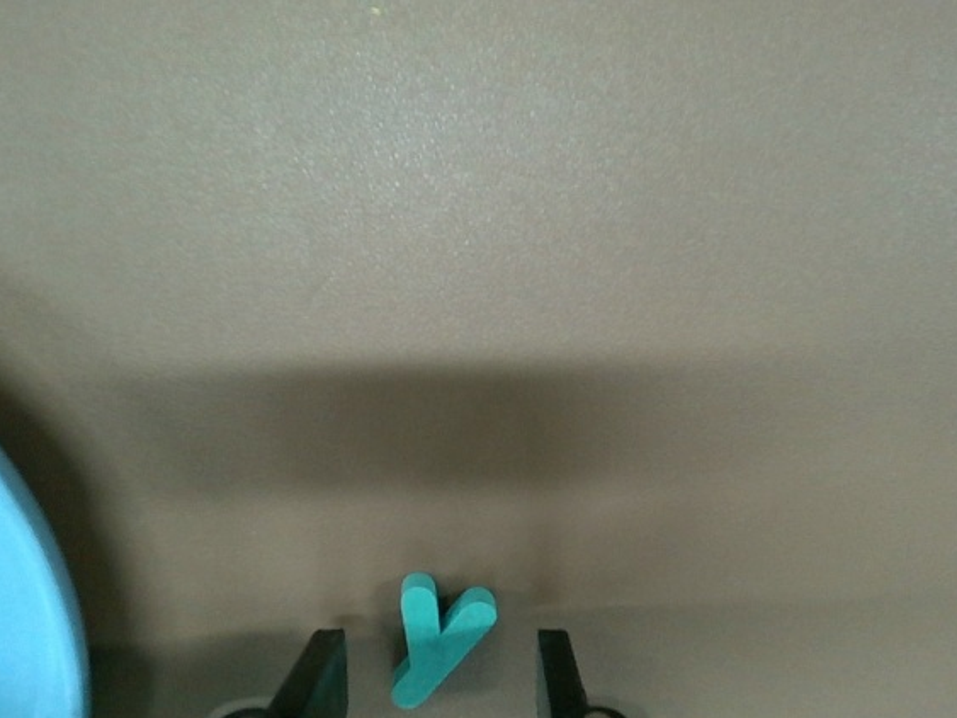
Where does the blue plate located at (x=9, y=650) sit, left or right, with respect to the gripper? left
